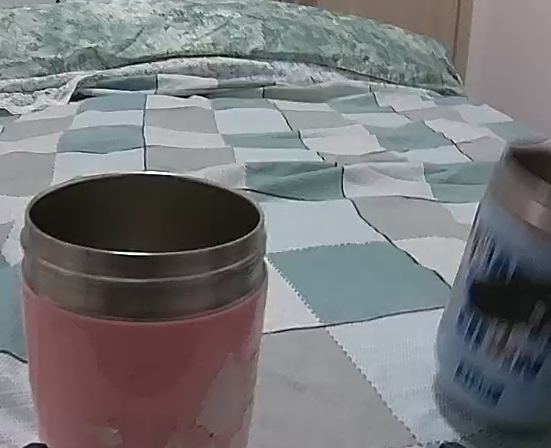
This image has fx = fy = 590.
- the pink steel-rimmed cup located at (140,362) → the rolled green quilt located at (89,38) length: 37.2 inches.
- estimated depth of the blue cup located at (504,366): 8.5 inches.
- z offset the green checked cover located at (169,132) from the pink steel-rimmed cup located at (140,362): 22.3 inches.
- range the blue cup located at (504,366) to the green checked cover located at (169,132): 22.9 inches.
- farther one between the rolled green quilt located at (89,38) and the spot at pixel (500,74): The spot at pixel (500,74).
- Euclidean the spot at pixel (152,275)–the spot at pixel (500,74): 96.4 inches.
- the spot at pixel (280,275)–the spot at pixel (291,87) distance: 26.3 inches.
